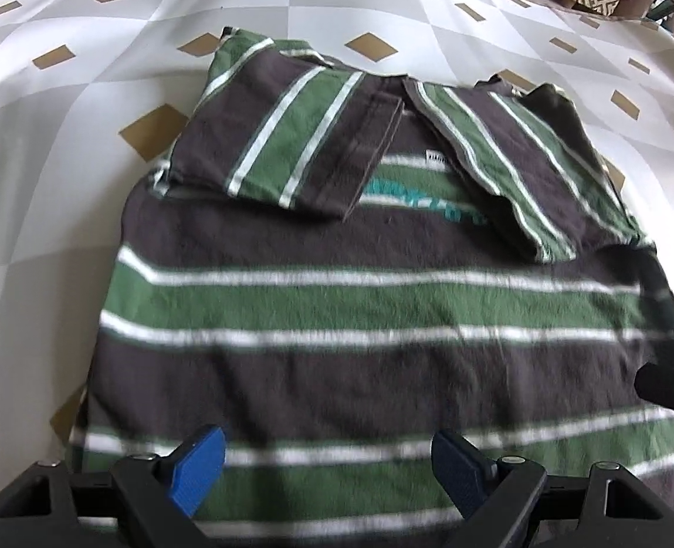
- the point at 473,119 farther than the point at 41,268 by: 3.8 inches.
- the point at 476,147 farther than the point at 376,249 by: 2.0 inches.
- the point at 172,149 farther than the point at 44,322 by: 1.5 inches.
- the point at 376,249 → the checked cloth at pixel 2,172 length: 10.9 inches.
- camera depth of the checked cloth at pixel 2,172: 9.8 inches.
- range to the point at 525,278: 9.2 inches.
